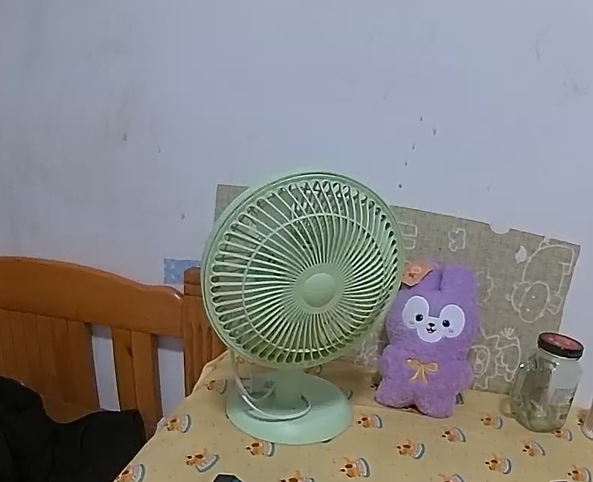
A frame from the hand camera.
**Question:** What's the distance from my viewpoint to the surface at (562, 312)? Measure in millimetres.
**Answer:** The depth is 649 millimetres.

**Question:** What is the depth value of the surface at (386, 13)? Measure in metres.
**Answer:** Roughly 0.660 metres.

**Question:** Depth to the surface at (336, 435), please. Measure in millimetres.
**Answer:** I'd estimate 544 millimetres.

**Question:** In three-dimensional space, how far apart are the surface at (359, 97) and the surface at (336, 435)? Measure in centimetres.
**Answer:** Somewhere around 49.6 centimetres.

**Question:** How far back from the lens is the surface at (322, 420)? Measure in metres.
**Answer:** It's about 0.555 metres away.

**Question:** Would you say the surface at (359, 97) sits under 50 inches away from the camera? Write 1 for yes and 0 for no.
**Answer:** 1

